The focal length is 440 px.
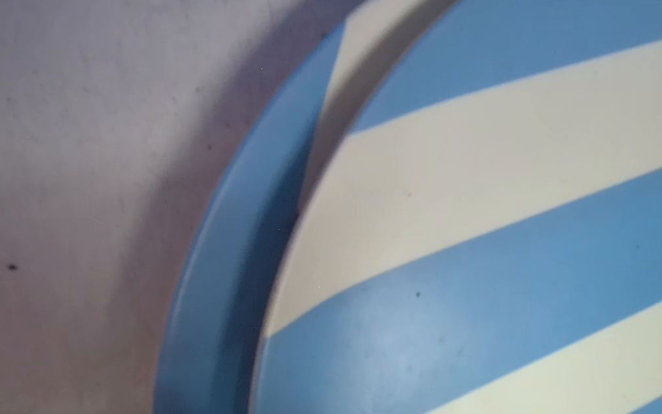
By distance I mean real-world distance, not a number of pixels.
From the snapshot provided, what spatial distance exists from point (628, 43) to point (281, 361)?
99 mm

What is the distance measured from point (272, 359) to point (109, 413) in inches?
1.36

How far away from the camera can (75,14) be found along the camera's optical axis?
0.245 feet

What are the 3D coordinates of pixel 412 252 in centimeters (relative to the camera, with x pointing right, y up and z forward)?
(1.7, -0.9, 9.2)

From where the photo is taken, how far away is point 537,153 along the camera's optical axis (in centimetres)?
10.1

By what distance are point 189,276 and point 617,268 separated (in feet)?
0.34

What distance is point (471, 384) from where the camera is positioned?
10.3 centimetres

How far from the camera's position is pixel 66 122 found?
0.247 feet

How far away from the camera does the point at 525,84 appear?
0.10 m

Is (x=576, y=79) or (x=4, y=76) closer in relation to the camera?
(x=4, y=76)

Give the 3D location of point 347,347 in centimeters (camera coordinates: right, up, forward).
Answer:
(0.3, -2.7, 8.9)

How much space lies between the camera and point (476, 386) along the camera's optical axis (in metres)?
0.10

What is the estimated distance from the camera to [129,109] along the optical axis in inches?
3.10

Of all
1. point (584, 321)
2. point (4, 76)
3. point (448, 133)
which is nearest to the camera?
point (4, 76)

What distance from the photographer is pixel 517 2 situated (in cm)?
9.4

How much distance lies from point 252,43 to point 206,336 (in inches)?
2.03

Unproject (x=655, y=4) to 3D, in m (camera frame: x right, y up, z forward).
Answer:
(0.071, 0.041, 0.109)

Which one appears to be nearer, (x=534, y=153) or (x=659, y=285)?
(x=534, y=153)

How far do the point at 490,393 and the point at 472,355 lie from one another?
0.01m

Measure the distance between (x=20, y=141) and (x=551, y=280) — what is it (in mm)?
113

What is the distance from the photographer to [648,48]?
11.0cm

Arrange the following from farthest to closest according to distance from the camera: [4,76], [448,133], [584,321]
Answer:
[584,321] > [448,133] > [4,76]

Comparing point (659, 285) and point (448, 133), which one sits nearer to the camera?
point (448, 133)
